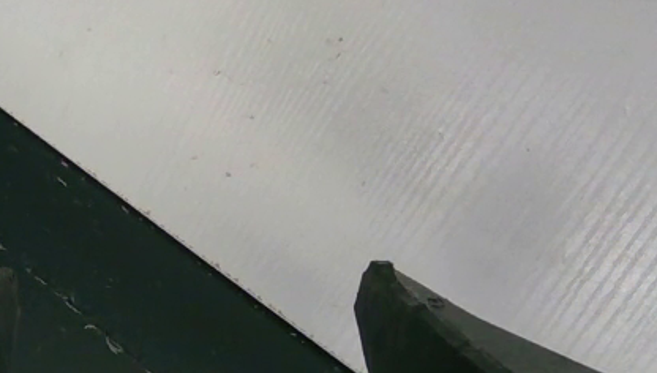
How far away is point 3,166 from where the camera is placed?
0.355 meters

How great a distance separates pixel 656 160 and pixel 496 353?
21.0 centimetres

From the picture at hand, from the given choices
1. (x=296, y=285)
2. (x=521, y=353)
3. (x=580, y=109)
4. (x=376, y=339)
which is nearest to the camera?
(x=521, y=353)

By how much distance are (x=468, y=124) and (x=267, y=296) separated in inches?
4.56

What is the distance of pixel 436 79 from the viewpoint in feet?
0.991

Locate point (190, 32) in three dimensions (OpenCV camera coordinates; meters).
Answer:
(-0.068, -0.076, 0.329)

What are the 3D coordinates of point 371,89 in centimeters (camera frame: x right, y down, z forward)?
(1.7, -4.2, 30.8)

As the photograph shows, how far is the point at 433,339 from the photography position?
110mm

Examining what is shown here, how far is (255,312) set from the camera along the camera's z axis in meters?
0.319

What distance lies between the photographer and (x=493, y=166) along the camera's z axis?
29.6 cm

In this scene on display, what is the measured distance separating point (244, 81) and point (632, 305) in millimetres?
184

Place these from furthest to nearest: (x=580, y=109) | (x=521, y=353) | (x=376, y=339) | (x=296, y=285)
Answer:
(x=296, y=285) → (x=580, y=109) → (x=376, y=339) → (x=521, y=353)

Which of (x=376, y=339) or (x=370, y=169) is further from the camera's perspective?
(x=370, y=169)

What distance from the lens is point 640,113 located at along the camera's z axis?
11.20 inches

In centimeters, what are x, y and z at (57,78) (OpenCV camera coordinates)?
(-14.5, -5.9, 34.7)

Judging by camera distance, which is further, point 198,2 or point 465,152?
point 198,2

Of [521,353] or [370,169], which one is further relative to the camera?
[370,169]

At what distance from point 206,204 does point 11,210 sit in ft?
0.390

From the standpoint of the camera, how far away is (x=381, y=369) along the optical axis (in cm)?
13.8

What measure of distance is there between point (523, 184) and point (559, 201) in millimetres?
15

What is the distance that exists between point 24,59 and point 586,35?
10.72 inches

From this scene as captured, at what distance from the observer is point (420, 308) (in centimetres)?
11.7

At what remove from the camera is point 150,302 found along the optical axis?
0.332 m
